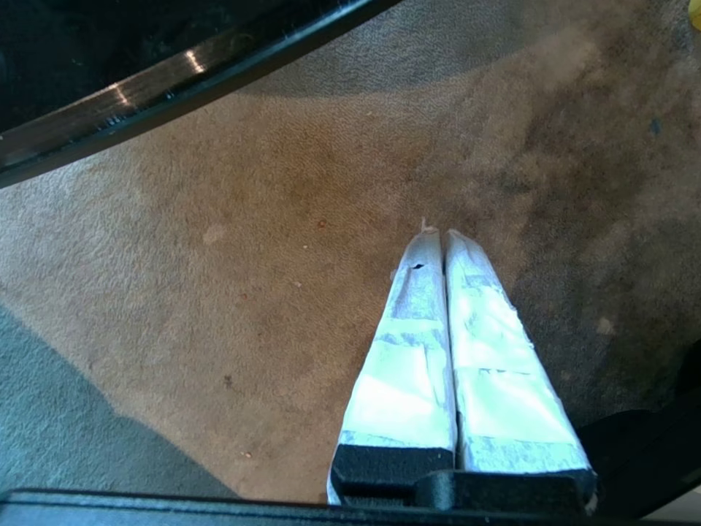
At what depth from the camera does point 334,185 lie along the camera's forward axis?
52.2cm

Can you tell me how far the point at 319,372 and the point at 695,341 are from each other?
0.42 meters

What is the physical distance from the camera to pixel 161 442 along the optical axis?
1.957ft

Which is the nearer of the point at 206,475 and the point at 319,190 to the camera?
the point at 319,190

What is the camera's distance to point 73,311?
58.4cm

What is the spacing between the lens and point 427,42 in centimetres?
48.7

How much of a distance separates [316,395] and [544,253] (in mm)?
309

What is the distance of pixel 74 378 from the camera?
597mm

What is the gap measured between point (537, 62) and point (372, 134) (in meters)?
0.19

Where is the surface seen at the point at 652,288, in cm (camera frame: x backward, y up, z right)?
(-49.3, -2.9, 33.5)

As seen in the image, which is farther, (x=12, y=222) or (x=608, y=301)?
(x=12, y=222)

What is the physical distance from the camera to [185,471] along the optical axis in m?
0.60

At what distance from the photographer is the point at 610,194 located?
19.08 inches

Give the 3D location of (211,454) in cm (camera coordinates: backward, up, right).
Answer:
(-59.1, -23.5, -16.8)

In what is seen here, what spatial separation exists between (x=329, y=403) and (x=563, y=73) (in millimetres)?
447

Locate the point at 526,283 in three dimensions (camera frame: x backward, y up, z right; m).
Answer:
(-0.510, -0.023, 0.197)

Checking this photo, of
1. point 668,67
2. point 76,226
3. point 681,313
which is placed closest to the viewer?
point 668,67

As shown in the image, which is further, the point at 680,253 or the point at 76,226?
the point at 76,226

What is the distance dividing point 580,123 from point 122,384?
602 millimetres

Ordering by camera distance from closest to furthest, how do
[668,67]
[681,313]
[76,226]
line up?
[668,67] < [681,313] < [76,226]

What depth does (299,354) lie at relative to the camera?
0.56 metres

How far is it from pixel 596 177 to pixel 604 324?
163mm

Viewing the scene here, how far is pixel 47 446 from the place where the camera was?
616mm
